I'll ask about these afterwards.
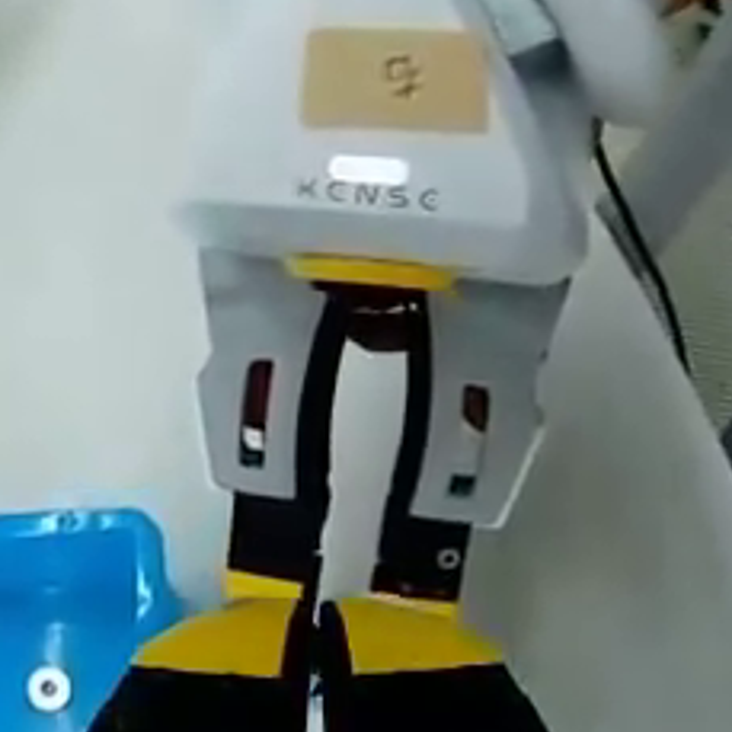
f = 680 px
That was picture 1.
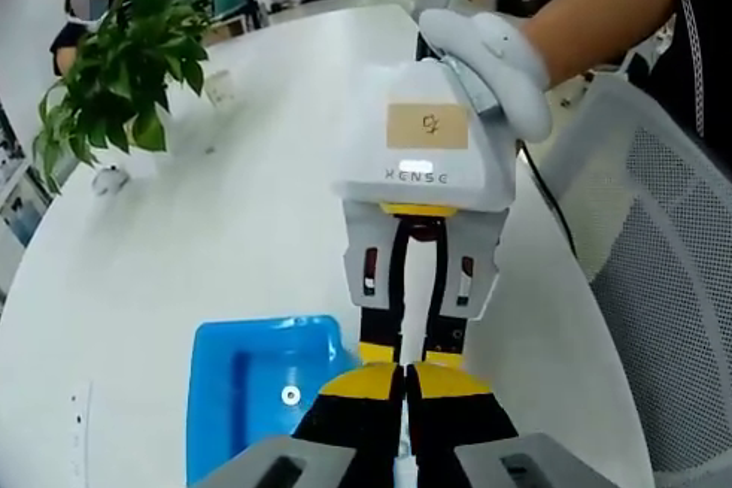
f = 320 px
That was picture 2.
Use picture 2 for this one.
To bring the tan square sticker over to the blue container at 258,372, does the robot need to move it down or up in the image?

down

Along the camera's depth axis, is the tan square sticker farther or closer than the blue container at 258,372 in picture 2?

closer

